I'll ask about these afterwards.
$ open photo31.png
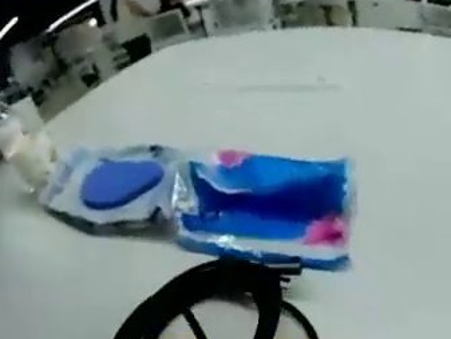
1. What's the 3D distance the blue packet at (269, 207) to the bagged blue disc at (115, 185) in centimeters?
17 cm
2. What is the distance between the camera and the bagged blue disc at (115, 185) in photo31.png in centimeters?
28 cm
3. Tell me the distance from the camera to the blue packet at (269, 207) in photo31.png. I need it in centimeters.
21 cm
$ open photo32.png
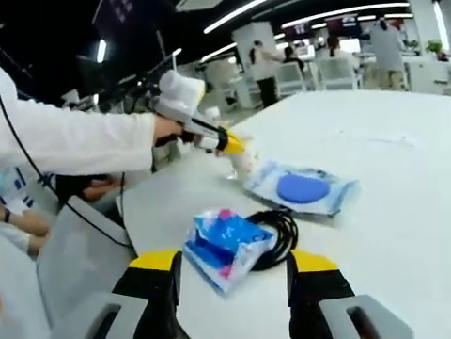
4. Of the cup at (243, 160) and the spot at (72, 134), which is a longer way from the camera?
the cup at (243, 160)
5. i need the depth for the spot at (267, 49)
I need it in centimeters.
286 cm
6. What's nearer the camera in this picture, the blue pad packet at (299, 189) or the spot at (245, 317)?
the spot at (245, 317)
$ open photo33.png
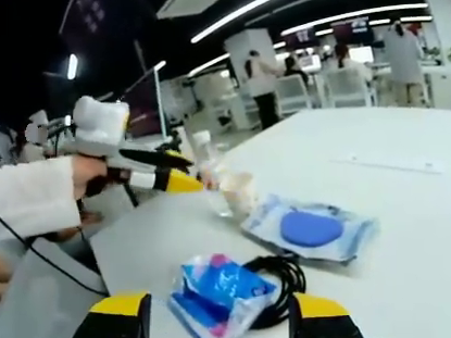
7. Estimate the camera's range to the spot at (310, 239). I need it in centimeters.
31 cm
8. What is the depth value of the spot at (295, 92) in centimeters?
285 cm
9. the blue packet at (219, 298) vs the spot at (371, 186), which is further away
the spot at (371, 186)
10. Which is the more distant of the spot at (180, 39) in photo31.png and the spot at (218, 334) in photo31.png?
the spot at (180, 39) in photo31.png
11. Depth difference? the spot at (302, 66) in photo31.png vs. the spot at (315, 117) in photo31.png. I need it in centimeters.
17 cm
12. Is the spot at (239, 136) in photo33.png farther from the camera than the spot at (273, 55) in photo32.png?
yes
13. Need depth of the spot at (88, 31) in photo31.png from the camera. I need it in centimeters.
393 cm
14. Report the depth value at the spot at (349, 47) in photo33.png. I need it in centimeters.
232 cm
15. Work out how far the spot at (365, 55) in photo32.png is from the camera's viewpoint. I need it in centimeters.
221 cm
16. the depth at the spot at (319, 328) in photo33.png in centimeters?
7 cm
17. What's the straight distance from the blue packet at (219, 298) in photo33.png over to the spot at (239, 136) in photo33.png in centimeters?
389 cm
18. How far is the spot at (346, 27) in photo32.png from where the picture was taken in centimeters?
206 cm
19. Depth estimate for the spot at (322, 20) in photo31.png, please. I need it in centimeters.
239 cm
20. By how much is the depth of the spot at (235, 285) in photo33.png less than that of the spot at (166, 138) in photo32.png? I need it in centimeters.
8 cm
